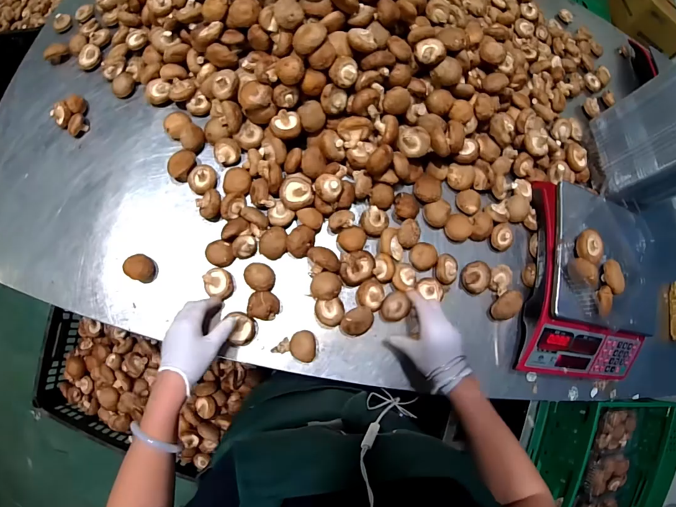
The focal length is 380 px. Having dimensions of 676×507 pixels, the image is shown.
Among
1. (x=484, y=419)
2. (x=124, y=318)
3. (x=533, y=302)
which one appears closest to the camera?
(x=484, y=419)

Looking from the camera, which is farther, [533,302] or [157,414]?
[533,302]

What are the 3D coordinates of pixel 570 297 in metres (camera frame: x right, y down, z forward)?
(0.351, 0.069, 0.499)

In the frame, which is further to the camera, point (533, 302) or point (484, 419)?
point (533, 302)

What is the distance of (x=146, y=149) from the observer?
0.567 meters

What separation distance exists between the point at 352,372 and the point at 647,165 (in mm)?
641

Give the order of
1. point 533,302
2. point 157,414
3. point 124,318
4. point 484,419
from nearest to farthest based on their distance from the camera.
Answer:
1. point 157,414
2. point 484,419
3. point 124,318
4. point 533,302

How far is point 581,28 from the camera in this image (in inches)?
31.36

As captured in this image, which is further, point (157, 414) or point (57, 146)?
point (57, 146)

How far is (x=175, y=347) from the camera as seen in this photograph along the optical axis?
43.1 cm

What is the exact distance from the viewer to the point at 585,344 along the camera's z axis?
54.4 cm

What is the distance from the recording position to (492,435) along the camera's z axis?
0.401 metres

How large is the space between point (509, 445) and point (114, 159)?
72.7 cm

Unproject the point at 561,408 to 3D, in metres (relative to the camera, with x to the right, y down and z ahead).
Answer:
(0.552, 0.381, 0.767)

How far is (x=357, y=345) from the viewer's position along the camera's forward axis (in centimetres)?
55.1

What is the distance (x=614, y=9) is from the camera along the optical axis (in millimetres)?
1338

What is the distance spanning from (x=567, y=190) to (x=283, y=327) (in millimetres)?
500

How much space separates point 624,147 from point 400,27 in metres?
0.486

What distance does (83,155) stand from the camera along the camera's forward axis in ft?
1.804

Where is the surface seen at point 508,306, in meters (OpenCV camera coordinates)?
(0.266, 0.084, 0.552)

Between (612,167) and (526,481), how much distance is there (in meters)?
0.593

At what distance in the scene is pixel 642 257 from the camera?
53.1cm

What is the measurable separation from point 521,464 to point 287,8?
0.663m
